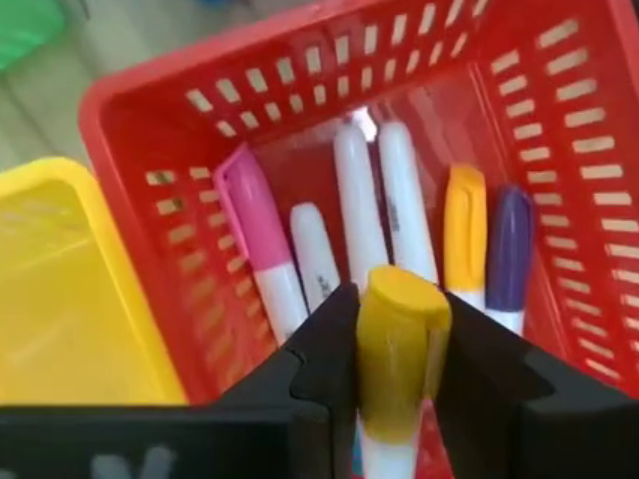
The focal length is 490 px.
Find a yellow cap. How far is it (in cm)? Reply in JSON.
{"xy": [405, 308], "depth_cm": 7.8}
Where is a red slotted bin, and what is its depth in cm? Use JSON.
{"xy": [482, 48], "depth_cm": 14.4}
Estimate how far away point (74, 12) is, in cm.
14.8
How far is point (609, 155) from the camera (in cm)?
11.6
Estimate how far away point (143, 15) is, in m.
0.15
